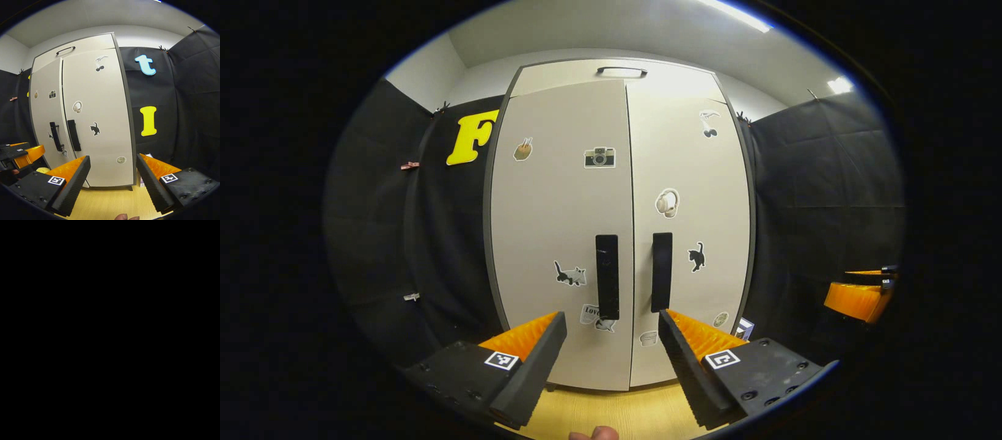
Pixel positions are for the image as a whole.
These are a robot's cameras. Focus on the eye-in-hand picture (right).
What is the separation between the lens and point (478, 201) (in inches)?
26.96

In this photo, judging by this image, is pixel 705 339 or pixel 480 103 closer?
pixel 705 339

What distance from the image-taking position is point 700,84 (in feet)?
0.997

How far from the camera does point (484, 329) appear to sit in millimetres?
667

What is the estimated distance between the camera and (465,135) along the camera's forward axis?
25.65 inches

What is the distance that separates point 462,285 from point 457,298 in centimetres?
10.2

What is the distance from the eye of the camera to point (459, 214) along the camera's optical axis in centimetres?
66.3

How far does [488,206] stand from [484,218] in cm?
2.6

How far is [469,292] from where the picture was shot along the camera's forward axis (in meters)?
0.663

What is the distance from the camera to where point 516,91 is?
1.009 ft

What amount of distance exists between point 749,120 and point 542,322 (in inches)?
52.91

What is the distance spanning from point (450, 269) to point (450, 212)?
29.7cm

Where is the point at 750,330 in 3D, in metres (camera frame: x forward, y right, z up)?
(0.380, 0.415, -0.362)

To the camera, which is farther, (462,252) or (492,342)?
(462,252)

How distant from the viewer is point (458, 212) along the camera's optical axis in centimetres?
66.1

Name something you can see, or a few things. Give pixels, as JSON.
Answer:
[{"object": "small white box", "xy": [742, 327]}, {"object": "pale shoe cabinet", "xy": [562, 201]}]

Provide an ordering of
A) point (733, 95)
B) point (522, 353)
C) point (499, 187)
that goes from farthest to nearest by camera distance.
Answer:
point (733, 95) > point (499, 187) > point (522, 353)

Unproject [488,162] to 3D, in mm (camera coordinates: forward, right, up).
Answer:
(297, -224, 126)
